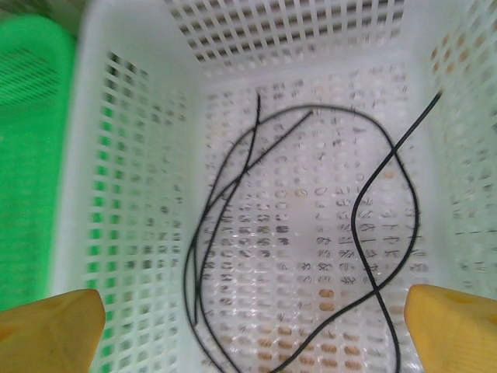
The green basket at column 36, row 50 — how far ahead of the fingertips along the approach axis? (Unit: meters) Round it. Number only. 0.22
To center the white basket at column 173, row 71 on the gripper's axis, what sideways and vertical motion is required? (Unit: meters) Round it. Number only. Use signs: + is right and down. [-0.06, -0.05]
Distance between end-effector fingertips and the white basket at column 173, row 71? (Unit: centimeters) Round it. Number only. 22
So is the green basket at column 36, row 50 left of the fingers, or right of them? left
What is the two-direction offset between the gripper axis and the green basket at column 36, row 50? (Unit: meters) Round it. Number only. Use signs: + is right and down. [-0.18, -0.07]
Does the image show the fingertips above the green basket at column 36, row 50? no
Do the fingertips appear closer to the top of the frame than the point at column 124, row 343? yes
